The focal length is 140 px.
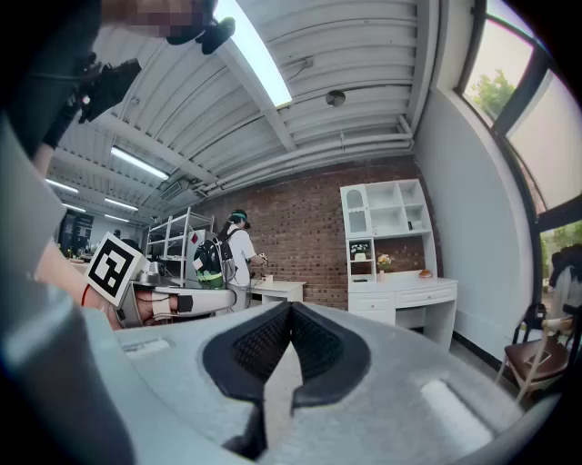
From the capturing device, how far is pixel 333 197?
1.939 m

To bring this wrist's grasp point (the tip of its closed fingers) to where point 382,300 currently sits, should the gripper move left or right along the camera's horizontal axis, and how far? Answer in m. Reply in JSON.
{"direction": "right", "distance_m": 0.735}

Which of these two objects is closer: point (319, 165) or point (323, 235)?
point (323, 235)

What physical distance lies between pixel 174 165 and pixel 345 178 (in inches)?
128.50

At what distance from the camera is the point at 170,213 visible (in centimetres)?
354.7

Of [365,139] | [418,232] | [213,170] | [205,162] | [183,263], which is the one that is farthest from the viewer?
[213,170]

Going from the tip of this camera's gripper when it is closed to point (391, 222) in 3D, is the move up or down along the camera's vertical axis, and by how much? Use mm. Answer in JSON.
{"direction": "up", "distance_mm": 178}

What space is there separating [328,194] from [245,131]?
1601 mm

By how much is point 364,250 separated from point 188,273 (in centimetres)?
255.2

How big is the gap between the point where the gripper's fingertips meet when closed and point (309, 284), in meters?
1.852

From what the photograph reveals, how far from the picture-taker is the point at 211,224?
2686 millimetres

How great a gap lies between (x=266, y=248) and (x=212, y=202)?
1.978 meters

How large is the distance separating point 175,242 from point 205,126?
9.402 ft

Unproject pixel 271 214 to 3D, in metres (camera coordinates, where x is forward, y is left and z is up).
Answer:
(2.265, 0.346, 0.302)

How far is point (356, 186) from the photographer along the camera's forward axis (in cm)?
153.0

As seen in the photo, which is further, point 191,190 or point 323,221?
point 191,190

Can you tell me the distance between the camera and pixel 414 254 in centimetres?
139.3

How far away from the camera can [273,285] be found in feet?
5.162

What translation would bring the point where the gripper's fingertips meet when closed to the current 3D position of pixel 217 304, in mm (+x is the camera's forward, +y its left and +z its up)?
(50, 91, -42)

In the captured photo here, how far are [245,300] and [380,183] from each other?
198.4 cm

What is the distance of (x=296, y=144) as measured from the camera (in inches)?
81.95

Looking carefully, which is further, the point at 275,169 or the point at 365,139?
the point at 275,169

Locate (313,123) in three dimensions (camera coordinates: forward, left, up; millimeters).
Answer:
(1667, -304, 1573)

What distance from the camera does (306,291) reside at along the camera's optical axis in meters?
1.810

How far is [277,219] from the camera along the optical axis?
2.203 meters

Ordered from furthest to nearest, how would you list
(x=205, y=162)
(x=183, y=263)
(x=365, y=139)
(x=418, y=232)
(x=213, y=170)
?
(x=213, y=170)
(x=205, y=162)
(x=183, y=263)
(x=365, y=139)
(x=418, y=232)

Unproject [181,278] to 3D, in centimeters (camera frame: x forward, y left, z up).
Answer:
(188.1, 186.0, -76.7)
